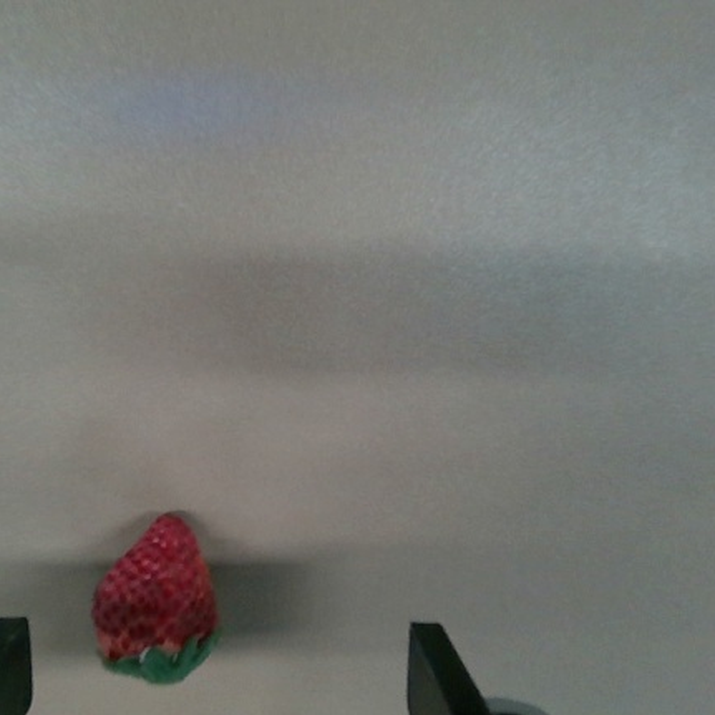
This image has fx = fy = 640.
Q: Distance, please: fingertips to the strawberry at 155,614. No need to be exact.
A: Looks like 2 cm.
